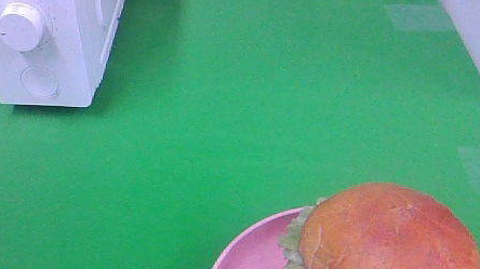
<question>What width must the gripper clear to close on the round button located at [39, 81]?</question>
<answer>Roughly 32 mm.</answer>
<question>Camera distance of the round button located at [39, 81]?</question>
<answer>Roughly 500 mm.</answer>
<question>the burger vs the white knob located at [21, 22], which is further away</question>
<answer>The white knob.</answer>
